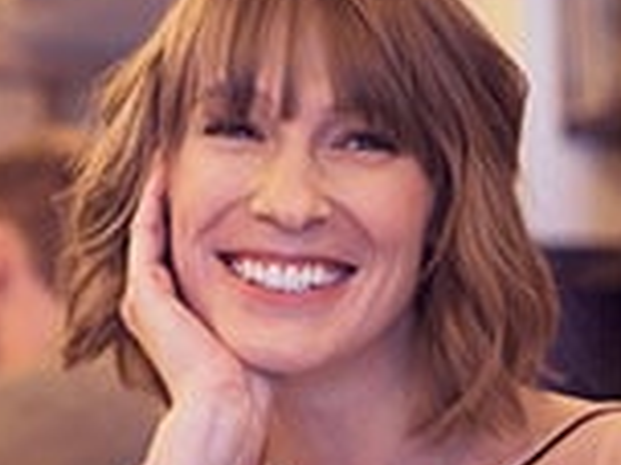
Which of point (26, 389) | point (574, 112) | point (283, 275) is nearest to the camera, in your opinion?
point (283, 275)

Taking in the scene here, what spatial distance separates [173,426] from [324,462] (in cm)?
20

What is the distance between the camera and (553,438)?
5.53 ft

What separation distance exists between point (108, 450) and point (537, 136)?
134 inches

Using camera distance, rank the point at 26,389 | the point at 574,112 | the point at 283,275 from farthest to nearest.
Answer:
the point at 574,112 → the point at 26,389 → the point at 283,275

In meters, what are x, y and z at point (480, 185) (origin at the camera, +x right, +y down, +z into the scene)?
(0.11, -0.03, 1.68)

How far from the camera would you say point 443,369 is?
1.70 meters

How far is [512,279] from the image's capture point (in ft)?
5.59

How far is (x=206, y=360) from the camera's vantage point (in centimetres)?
160

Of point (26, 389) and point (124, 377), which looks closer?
point (124, 377)

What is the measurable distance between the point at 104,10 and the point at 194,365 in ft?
19.1

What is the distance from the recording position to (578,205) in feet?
19.1

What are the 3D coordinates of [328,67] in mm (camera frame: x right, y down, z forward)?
(11, -107, 1626)

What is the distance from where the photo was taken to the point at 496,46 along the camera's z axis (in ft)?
5.58

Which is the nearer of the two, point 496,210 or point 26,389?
point 496,210

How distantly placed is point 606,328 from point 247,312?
4020mm

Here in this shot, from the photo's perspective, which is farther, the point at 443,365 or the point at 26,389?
the point at 26,389

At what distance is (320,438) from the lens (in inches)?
67.5

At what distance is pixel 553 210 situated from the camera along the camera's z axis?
19.1ft

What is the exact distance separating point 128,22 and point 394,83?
19.7ft

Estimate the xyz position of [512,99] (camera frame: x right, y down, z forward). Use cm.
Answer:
(13, -9, 171)

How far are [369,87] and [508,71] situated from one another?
0.40 feet

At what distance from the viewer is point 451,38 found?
165cm
